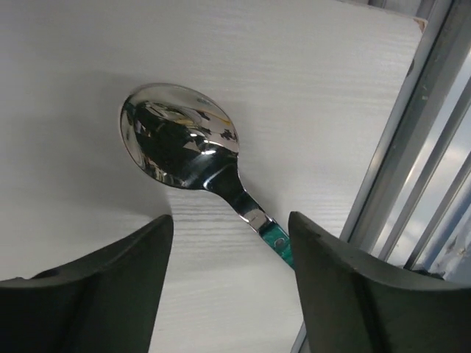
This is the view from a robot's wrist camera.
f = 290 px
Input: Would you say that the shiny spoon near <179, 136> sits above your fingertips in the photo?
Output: Yes.
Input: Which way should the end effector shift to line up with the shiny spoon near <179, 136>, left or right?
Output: Looks like left.
